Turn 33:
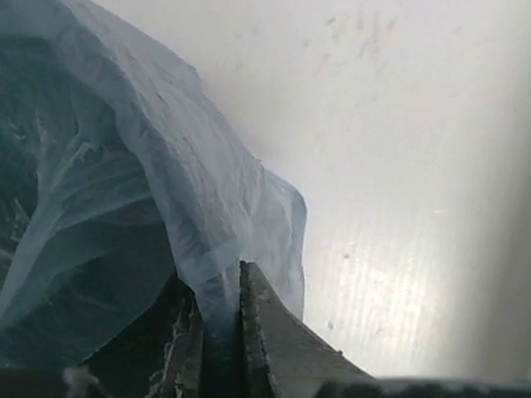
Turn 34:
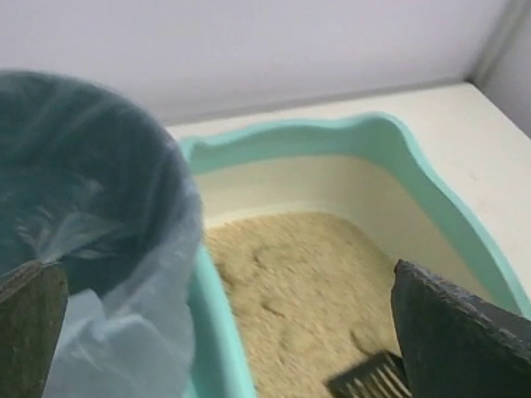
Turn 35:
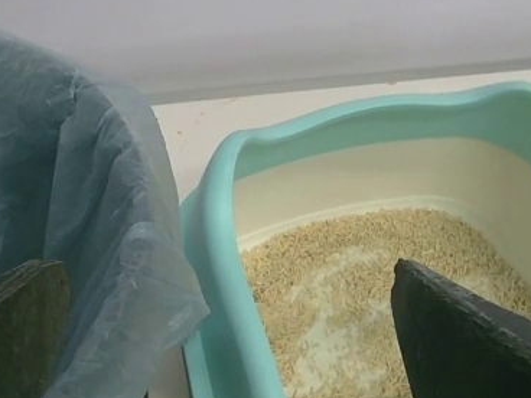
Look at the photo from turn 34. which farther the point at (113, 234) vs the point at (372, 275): The point at (372, 275).
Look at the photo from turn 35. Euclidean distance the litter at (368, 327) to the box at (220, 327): 18.8 cm.
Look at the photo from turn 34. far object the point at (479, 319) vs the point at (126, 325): The point at (126, 325).
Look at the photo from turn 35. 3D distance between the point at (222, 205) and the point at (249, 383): 10.9 cm.
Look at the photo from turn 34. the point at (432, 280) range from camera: 12.7 cm.
